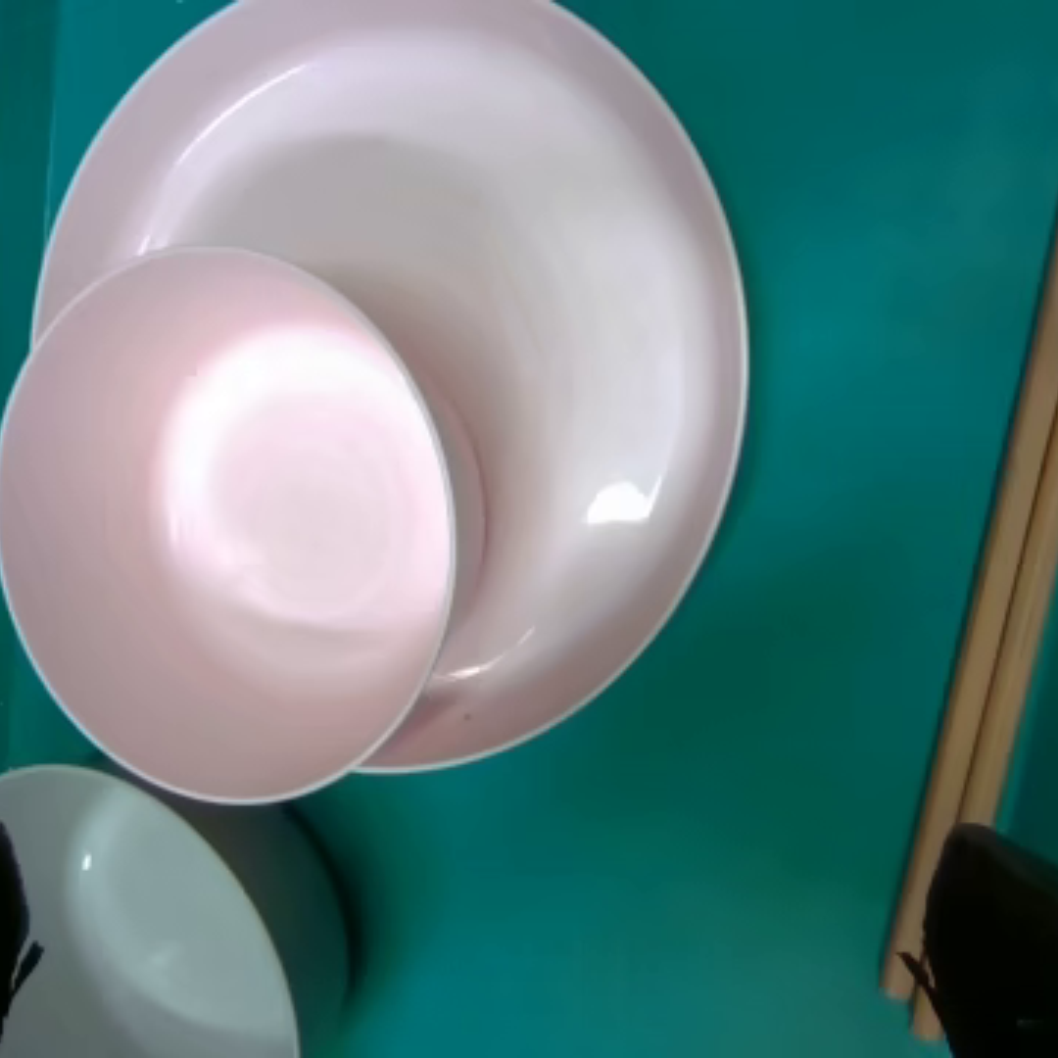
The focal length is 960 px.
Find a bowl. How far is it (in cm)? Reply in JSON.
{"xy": [230, 512], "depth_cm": 26.1}
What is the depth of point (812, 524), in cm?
20.8
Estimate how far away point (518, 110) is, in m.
0.21
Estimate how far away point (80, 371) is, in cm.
22.5
